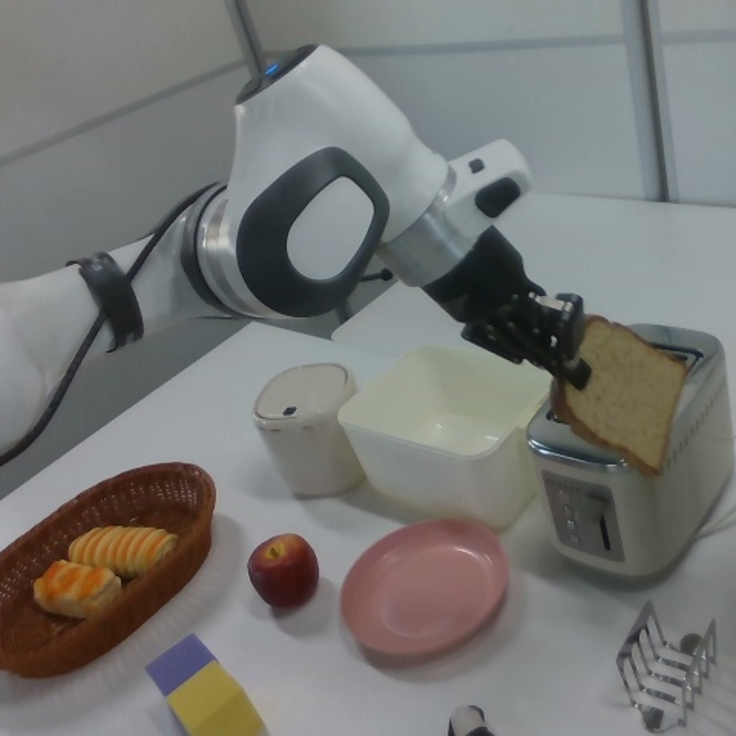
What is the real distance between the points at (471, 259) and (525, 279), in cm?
5.0
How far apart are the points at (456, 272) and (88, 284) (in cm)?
25.7
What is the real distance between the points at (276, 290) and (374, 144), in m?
0.121
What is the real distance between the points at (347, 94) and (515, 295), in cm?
19.9
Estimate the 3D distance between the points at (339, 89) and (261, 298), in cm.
14.6
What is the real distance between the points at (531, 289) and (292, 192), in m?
0.216
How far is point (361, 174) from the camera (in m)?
0.614
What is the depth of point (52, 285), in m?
0.602
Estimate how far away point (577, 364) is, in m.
0.788
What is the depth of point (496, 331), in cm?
76.2
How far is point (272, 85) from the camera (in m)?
0.598
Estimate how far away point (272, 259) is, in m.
0.583
